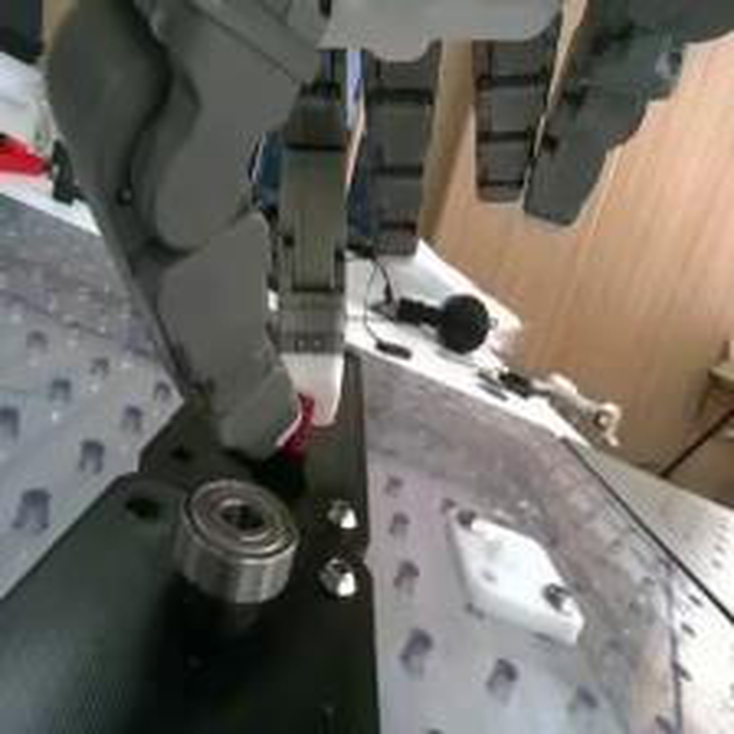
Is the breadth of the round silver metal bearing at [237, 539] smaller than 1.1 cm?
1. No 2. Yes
1. No
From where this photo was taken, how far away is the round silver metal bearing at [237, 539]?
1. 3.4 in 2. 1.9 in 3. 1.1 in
1. 3.4 in
